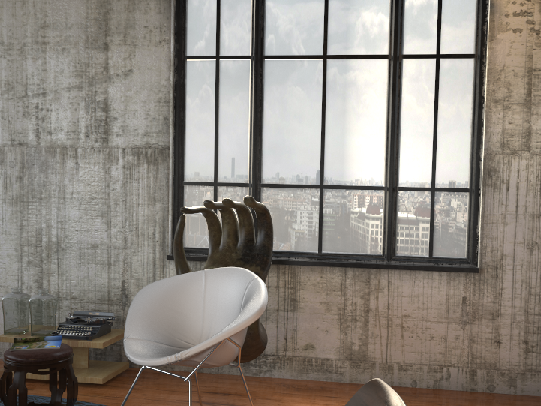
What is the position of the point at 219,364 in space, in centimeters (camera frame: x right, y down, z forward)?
(-30, 95, 390)

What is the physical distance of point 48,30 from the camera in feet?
18.9

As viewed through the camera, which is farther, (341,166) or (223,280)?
(341,166)

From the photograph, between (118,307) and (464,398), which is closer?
(464,398)

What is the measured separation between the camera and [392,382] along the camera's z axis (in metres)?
5.19

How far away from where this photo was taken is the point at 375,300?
5.21 metres

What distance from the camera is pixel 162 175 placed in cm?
557

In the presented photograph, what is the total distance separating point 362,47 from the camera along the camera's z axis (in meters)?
5.31

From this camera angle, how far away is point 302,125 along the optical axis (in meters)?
5.41

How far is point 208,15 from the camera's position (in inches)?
219

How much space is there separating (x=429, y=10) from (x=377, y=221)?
169 centimetres

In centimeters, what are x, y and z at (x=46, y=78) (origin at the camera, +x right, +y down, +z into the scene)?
(-188, -104, 577)

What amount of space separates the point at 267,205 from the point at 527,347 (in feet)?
7.67

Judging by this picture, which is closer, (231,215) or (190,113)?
(231,215)

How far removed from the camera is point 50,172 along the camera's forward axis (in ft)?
19.0

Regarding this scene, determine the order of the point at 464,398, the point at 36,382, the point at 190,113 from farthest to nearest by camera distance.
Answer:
the point at 190,113 → the point at 36,382 → the point at 464,398

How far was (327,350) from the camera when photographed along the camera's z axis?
529cm

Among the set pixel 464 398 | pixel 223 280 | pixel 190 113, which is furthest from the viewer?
pixel 190 113

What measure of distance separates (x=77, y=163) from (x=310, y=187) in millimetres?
1979

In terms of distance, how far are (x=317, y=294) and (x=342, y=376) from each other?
27.1 inches

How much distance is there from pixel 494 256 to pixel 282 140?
6.28ft

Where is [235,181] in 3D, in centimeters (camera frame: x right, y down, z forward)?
(-28, -17, 554)

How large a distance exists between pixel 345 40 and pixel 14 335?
347 centimetres
